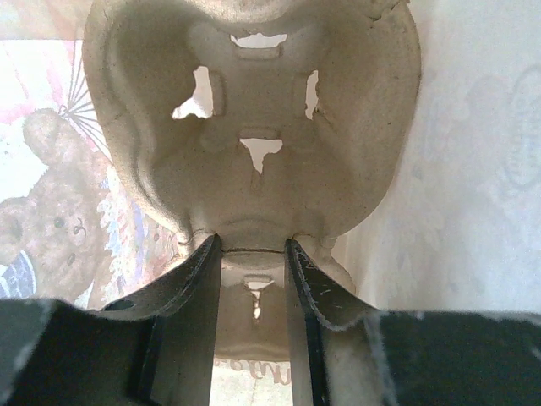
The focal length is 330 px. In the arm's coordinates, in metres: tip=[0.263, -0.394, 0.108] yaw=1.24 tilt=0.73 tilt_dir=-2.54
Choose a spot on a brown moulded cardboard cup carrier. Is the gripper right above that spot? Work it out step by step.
Brown moulded cardboard cup carrier: pixel (254, 101)
Going straight down, the gripper lands at: (256, 244)
Error right in the picture: about -0.017 m
Error up in the picture: about 0.058 m
Picture right, in the arm's axes = (cos(yaw), sin(yaw)) = (cos(1.24), sin(1.24)) = (0.325, 0.946)
Picture up, in the arm's axes = (-sin(yaw), cos(yaw)) = (-0.946, 0.325)
Move = error right * picture right + error up * picture up = -0.017 * (0.325, 0.946) + 0.058 * (-0.946, 0.325) = (-0.060, 0.003) m
Goal = tip + move = (0.263, -0.394) + (-0.060, 0.003) = (0.203, -0.391) m
Distance to move = sqrt((-0.060)^2 + 0.003^2) = 0.060 m
Lined up (within 0.02 m)? 0.060 >= 0.02, so no
